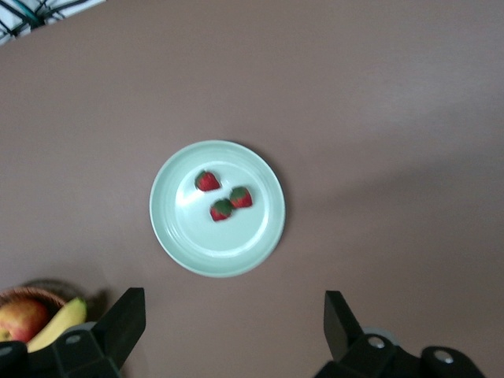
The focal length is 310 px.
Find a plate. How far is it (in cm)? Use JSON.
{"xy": [197, 240], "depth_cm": 47.0}
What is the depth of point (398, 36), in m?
0.42
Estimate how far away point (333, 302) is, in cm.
13.5
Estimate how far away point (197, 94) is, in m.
0.46
